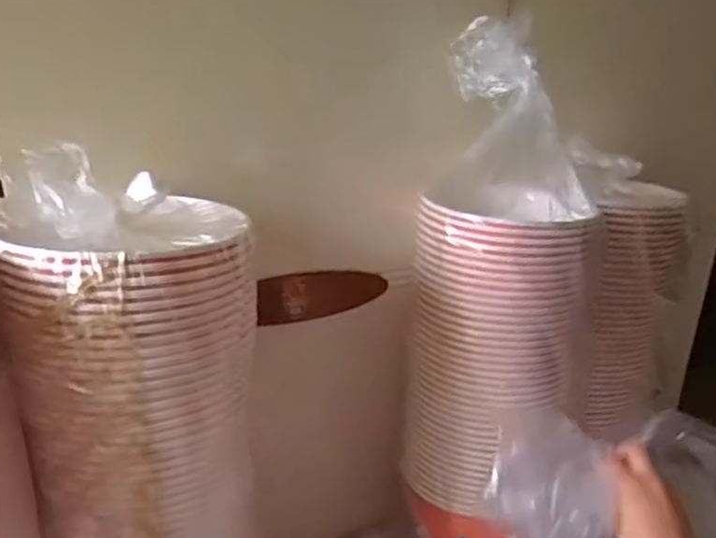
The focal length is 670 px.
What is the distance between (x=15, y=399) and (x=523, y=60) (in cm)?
48.2

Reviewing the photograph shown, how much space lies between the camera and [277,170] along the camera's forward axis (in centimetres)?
92.9

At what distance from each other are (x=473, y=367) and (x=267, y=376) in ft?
1.128

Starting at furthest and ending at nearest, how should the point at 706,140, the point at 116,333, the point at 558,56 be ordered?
1. the point at 558,56
2. the point at 706,140
3. the point at 116,333

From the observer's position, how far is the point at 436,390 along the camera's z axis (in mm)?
651

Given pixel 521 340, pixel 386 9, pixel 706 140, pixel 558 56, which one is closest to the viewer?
pixel 521 340

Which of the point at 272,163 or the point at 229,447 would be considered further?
the point at 272,163

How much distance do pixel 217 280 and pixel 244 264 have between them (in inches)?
1.01

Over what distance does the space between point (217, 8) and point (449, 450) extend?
0.612 metres

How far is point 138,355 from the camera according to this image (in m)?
0.452

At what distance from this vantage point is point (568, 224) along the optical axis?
1.888 ft

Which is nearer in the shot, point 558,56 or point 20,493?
point 20,493

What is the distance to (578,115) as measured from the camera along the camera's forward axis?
123.2 cm

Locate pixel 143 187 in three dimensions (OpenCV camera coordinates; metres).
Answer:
(-0.135, -0.050, 0.463)

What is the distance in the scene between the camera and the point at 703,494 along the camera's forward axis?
2.078 ft

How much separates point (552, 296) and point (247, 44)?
53.7 centimetres

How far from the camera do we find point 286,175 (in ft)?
3.044

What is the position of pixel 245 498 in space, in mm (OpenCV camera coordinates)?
(-91, 190, 553)

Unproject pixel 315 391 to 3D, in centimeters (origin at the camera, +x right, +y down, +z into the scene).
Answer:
(-5.3, 15.8, 85.6)

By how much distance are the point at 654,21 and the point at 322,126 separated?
576 mm

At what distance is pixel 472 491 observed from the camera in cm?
63.7

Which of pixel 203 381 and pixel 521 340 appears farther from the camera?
pixel 521 340

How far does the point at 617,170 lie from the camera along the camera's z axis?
0.775 meters
